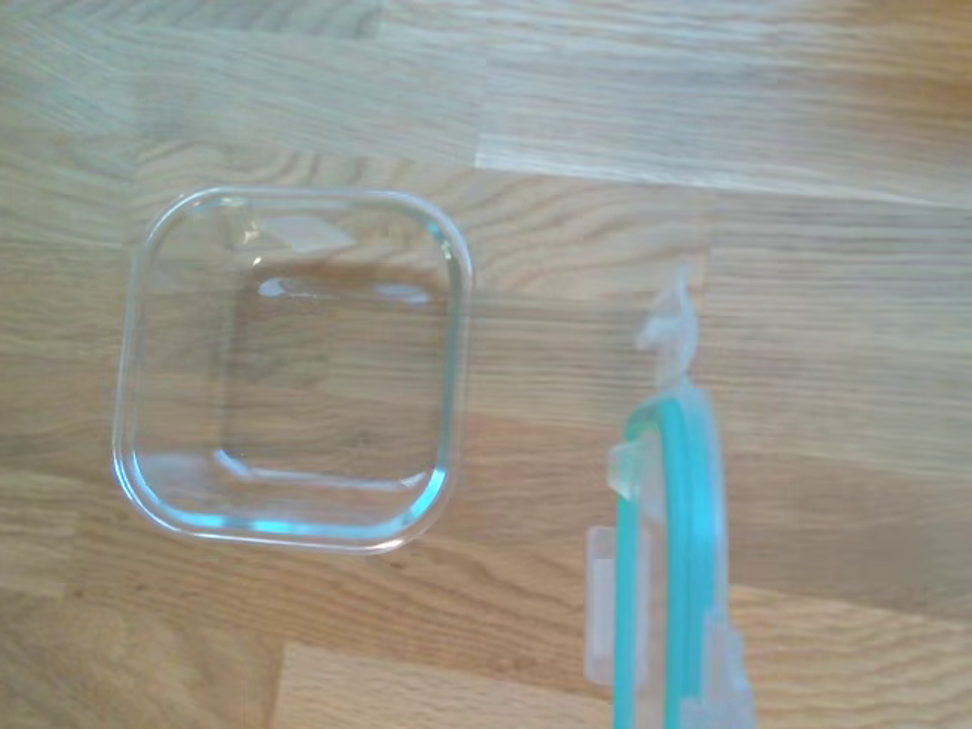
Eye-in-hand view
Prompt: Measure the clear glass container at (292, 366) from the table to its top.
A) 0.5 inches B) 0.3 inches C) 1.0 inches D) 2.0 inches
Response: D

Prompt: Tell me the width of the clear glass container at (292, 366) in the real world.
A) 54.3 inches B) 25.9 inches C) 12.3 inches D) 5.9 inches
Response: D

